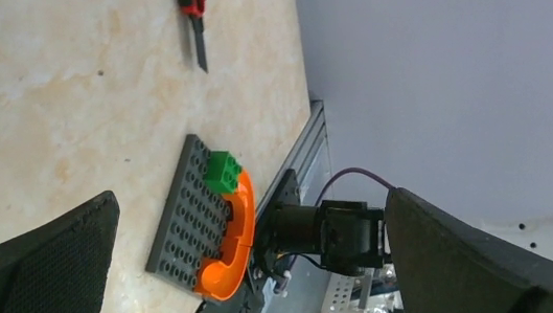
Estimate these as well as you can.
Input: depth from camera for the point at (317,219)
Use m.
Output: ~0.569 meters.
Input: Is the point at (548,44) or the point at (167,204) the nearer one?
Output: The point at (167,204).
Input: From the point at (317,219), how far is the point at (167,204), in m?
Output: ~0.238 meters.
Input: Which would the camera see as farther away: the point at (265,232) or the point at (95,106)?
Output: The point at (265,232).
